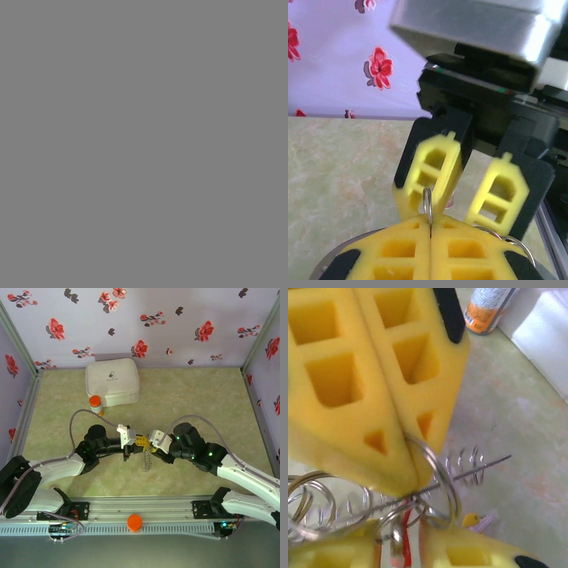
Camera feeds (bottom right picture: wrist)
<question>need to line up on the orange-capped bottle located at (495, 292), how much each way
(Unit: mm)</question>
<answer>128 mm right / 86 mm up</answer>
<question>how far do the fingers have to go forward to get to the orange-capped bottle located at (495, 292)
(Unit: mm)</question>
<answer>Around 313 mm</answer>
